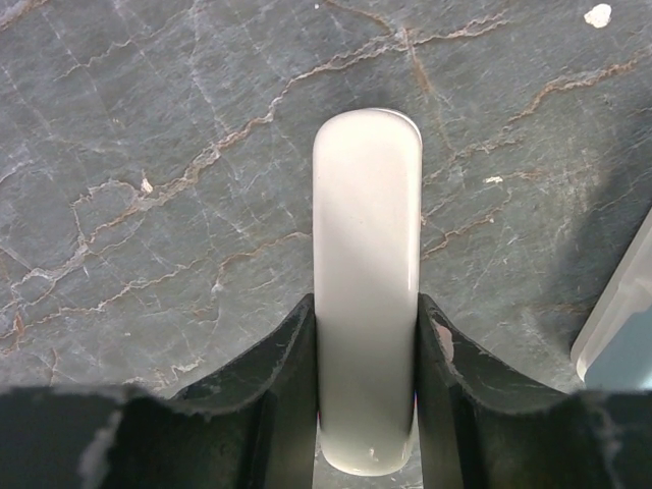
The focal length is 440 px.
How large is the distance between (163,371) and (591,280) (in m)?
0.18

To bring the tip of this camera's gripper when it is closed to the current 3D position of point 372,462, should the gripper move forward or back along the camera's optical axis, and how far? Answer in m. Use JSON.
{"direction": "back", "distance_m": 0.025}

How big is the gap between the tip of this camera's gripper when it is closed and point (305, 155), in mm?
54

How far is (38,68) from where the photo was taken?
15.9cm

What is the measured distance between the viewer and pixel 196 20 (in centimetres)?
14.3

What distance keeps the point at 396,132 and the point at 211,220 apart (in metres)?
0.09

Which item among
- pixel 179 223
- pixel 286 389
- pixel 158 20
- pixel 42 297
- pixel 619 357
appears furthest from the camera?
pixel 42 297

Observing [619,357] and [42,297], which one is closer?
[619,357]

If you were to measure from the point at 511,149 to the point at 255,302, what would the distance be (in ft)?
0.36

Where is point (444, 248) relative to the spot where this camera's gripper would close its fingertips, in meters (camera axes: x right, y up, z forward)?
(0.028, 0.018, 0.004)

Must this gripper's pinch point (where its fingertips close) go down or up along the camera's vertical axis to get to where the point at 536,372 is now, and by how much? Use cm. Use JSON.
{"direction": "down", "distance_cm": 3.1}

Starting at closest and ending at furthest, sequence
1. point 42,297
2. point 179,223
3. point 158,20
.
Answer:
point 158,20, point 179,223, point 42,297

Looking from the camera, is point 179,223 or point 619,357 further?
point 179,223

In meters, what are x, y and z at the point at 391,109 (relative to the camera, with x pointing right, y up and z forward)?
(0.021, 0.043, 0.140)

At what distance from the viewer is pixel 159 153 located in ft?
0.53

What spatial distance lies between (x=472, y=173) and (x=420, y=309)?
0.05 m

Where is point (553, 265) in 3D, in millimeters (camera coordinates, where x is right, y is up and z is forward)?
(80, -7, 147)

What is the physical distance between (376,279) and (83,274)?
13.2 centimetres

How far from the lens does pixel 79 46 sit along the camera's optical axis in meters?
0.15

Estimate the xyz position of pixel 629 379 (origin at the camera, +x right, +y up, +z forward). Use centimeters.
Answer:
(8.8, -4.0, 11.9)

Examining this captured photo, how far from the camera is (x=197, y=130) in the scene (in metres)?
0.16

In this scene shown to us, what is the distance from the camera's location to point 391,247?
0.11 m

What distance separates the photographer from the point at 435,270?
15.7 cm

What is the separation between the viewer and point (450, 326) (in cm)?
10.7

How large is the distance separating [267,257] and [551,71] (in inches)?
4.50

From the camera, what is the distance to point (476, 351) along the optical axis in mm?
89
